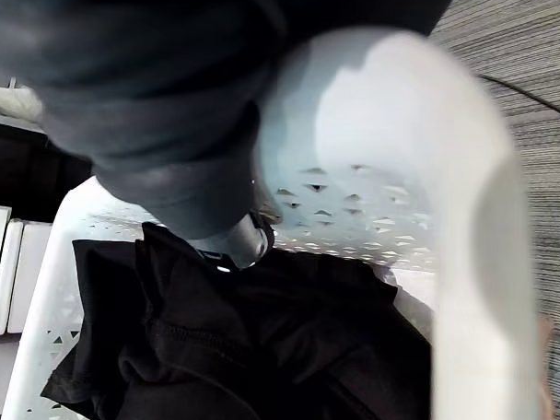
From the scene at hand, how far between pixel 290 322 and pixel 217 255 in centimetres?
5.9

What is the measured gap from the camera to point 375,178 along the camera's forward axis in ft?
0.214

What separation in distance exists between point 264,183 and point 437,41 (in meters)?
0.745

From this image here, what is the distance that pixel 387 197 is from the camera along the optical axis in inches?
2.84

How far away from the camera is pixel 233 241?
0.079 metres

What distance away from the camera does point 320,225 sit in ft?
0.359

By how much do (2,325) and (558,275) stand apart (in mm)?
765

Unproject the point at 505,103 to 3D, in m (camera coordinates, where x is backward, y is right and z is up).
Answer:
(-0.511, 0.398, 0.188)

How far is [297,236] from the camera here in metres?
0.126

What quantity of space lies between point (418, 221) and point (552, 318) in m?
0.501

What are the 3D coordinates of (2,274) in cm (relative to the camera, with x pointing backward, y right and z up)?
(-35.2, -37.0, -8.5)

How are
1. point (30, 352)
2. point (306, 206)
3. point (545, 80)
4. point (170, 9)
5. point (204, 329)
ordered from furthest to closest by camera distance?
point (545, 80)
point (30, 352)
point (204, 329)
point (306, 206)
point (170, 9)

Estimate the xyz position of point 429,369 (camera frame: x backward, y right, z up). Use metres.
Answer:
(-0.102, 0.055, -0.058)

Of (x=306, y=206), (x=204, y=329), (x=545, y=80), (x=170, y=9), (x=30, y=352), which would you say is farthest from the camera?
(x=545, y=80)

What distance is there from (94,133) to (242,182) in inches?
1.23

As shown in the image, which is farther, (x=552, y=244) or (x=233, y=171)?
(x=552, y=244)

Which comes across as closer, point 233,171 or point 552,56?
point 233,171

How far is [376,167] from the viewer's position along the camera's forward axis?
0.061 meters

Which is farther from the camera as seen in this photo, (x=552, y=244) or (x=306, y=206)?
(x=552, y=244)

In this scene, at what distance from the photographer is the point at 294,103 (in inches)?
2.27

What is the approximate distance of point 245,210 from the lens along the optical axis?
76mm

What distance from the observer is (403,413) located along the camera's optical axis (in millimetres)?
101

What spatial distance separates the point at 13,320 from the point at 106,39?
46.9 cm
